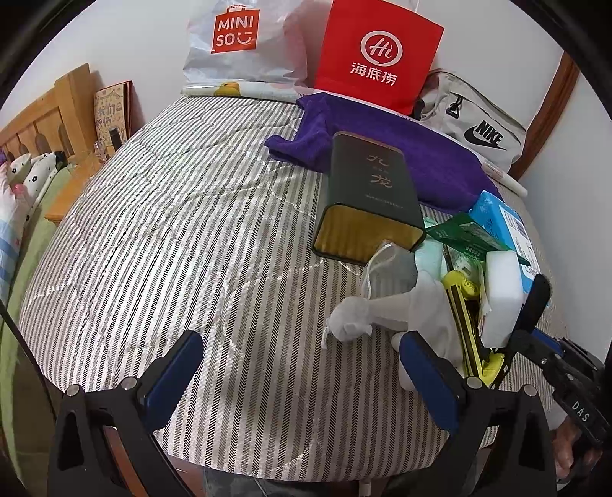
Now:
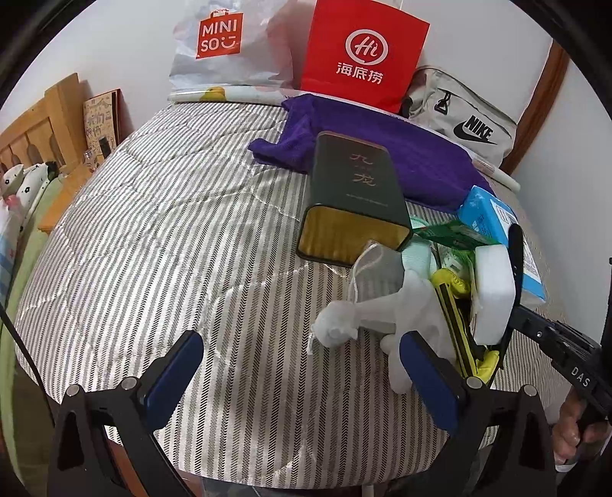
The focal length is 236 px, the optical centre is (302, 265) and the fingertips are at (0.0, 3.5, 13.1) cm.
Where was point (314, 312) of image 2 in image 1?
[329, 307]
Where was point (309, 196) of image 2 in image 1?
[327, 195]
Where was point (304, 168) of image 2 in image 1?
[319, 166]
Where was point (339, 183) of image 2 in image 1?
[356, 184]
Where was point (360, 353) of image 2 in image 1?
[372, 349]
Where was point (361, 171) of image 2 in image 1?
[378, 172]
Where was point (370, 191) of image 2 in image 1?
[387, 193]
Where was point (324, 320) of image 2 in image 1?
[339, 315]
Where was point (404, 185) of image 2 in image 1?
[418, 188]
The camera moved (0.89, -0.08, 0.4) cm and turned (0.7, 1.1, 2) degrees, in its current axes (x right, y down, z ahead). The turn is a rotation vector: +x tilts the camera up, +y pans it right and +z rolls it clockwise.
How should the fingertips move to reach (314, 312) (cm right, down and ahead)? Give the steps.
Same point in image 1: (329, 307)
Lens distortion: small
Without the rotation = (329, 307) rotated by (-0.7, -1.1, -2) degrees = (326, 309)
Parallax in x = 326 − 314 = 12 px
Pixels from centre = 326 − 302 = 24 px
Depth = (focal length × move right − pixels from centre × move ahead) / parallax = (236 × 0.89 − 24 × 0.4) / 12 = (210.04 − 9.6) / 12 = 200.44 / 12 = 16.7 cm
Right of the camera = (x − centre x) × depth / focal length = (314 − 302) × 16.7 / 236 = 0.8 cm
Down from the camera = (y − centre y) × depth / focal length = (312 − 265) × 16.7 / 236 = 3.3 cm
From the fingertips = (right, down, depth) − fingertips = (0.8, 3.3, 16.7) − (0.0, 3.5, 13.1) = (0.8, -0.2, 3.6) cm
Would the fingertips close on that exact spot? no
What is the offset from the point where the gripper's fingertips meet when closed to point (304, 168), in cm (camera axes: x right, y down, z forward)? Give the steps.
Same point in image 1: (319, 166)
Lens distortion: small
Without the rotation = (319, 166) rotated by (-0.7, -1.1, -2) degrees = (311, 169)
Parallax in x = 311 − 304 = 7 px, too small to triangulate
Depth ≈ 25.1 cm
Right of the camera ≈ 0.2 cm
Down from the camera ≈ -11.0 cm
From the fingertips = (right, down, depth) − fingertips = (0.2, -11.0, 25.1) − (0.0, 3.5, 13.1) = (0.2, -14.5, 12.0) cm
Would the fingertips close on that exact spot? no
